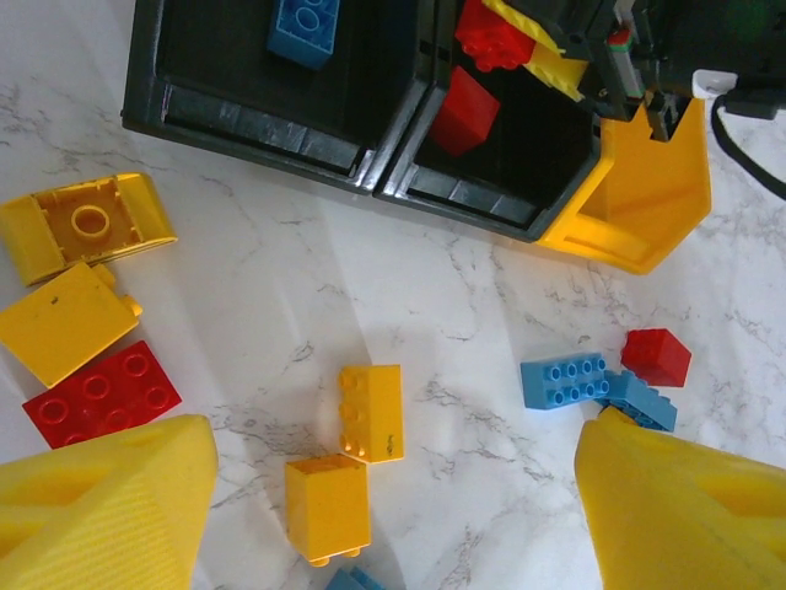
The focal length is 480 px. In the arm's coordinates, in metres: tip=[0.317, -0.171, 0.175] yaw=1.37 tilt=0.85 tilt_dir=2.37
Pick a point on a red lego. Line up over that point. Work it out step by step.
Red lego: at (468, 112)
Going straight down, the gripper lands at: (219, 399)
Gap right in the picture: about 0.125 m
Gap up in the picture: about 0.170 m
Picture right, in the arm's axes = (cos(yaw), sin(yaw)) = (cos(1.37), sin(1.37)) = (0.199, 0.980)
Picture up, in the arm's axes = (-sin(yaw), cos(yaw)) = (-0.980, 0.199)
Move = gap right * picture right + gap up * picture up = 0.125 * (0.199, 0.980) + 0.170 * (-0.980, 0.199) = (-0.142, 0.156) m
Target = tip + move = (0.317, -0.171) + (-0.142, 0.156) = (0.175, -0.015) m
Distance to move = sqrt((-0.142)^2 + 0.156^2) = 0.211 m
Lined up before the move (within 0.02 m)? 0.211 >= 0.02, so no
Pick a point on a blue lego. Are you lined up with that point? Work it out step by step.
Blue lego: at (306, 25)
Going straight down, the gripper lands at: (219, 399)
Gap right in the picture: about 0.025 m
Gap up in the picture: about 0.197 m
Picture right, in the arm's axes = (cos(yaw), sin(yaw)) = (cos(1.37), sin(1.37)) = (0.199, 0.980)
Picture up, in the arm's axes = (-sin(yaw), cos(yaw)) = (-0.980, 0.199)
Move = gap right * picture right + gap up * picture up = 0.025 * (0.199, 0.980) + 0.197 * (-0.980, 0.199) = (-0.188, 0.064) m
Target = tip + move = (0.317, -0.171) + (-0.188, 0.064) = (0.129, -0.107) m
Distance to move = sqrt((-0.188)^2 + 0.064^2) = 0.199 m
Lined up (within 0.02 m)? 0.199 >= 0.02, so no
